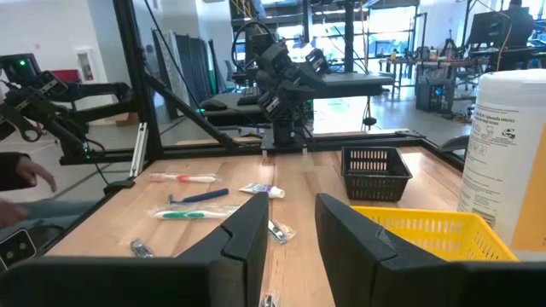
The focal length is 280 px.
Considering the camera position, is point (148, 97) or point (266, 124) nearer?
point (148, 97)

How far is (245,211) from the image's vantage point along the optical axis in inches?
3.32

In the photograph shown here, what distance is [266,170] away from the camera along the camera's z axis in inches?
25.51

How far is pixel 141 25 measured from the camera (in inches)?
26.93

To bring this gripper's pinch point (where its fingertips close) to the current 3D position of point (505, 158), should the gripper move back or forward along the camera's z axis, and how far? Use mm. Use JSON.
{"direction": "forward", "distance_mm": 194}

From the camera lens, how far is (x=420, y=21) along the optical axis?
12.923 ft

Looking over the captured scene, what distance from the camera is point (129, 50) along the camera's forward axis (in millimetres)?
670

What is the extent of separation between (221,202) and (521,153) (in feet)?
1.418

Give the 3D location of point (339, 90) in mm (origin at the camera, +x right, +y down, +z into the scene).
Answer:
(276, -258, 1109)

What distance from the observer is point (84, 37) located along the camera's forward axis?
3.702 m

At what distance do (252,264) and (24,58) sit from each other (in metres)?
0.711

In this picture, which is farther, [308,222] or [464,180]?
[308,222]

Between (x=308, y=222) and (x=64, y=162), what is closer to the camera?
(x=308, y=222)

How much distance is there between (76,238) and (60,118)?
38.0 centimetres

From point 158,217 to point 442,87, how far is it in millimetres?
4399

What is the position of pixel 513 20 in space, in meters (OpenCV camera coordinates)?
(2.966, -1.644, 3.365)

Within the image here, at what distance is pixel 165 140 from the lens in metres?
0.870

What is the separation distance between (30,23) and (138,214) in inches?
172.79

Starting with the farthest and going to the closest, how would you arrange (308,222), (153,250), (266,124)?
(266,124), (308,222), (153,250)

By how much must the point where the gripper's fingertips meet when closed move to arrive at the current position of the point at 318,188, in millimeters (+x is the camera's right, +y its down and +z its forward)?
(82, 47, 432)

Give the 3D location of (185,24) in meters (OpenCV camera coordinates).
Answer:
(-1.407, -2.156, 4.540)

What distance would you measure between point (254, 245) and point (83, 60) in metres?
4.678

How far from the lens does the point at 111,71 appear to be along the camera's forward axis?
4091 mm

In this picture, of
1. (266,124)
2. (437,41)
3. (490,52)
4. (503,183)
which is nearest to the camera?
(503,183)

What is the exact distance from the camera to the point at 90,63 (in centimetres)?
381.1

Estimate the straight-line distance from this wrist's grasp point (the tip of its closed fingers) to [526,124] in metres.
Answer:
0.310

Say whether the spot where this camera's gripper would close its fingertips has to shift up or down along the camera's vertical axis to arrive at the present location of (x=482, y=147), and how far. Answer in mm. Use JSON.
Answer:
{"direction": "up", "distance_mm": 27}
